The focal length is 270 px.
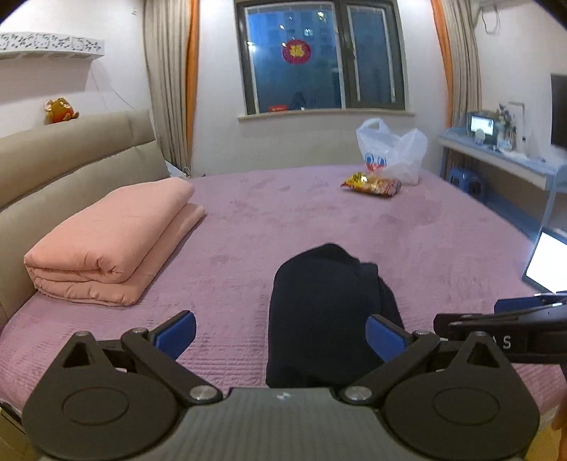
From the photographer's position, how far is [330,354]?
14.59 inches

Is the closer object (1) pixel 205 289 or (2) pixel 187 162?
(1) pixel 205 289

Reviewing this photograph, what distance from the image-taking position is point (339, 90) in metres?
2.07

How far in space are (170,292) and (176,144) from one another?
1.95 metres

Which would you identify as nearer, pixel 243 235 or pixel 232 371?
pixel 232 371

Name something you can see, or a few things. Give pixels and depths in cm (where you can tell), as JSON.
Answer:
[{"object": "blue desk", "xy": [496, 156], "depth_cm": 126.5}, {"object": "padded headboard", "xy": [71, 160], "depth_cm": 89.9}, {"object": "dark window", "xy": [321, 57]}]

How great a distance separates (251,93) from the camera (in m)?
2.06

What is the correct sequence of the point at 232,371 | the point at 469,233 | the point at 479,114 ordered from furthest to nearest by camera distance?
1. the point at 479,114
2. the point at 469,233
3. the point at 232,371

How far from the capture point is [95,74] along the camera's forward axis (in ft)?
3.67

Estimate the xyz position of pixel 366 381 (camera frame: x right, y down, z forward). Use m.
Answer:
(0.023, 0.036, 0.064)

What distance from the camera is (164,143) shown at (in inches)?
81.97

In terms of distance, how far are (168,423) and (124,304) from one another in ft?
2.18

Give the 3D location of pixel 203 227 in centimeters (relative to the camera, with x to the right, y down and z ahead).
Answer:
(-30.5, -9.0, 97.0)

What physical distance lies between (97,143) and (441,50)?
2924 mm

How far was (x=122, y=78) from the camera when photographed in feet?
4.62

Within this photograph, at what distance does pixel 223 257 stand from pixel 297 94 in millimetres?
1972

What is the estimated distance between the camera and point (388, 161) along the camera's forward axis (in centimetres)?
130.4

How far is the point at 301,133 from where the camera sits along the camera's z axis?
2.17 metres
